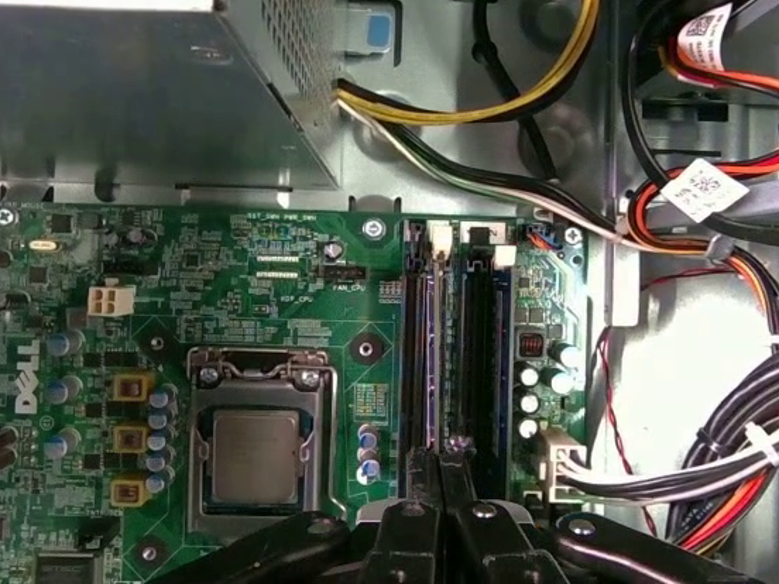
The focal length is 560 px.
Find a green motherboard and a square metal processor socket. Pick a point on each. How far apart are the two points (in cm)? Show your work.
Green motherboard: pixel (181, 378), depth ≈ 20.0 cm
Square metal processor socket: pixel (256, 443), depth ≈ 19.5 cm
Offset in the image plane ≈ 3.6 cm
Depth offset = 20.0 − 19.5 = 0.5 cm
Straight-line distance = √(offset in the image plane² + depth offset²) = √(3.6² + 0.5²) = 3.6 cm
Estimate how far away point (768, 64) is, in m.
0.171
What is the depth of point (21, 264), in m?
0.200
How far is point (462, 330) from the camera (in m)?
0.198
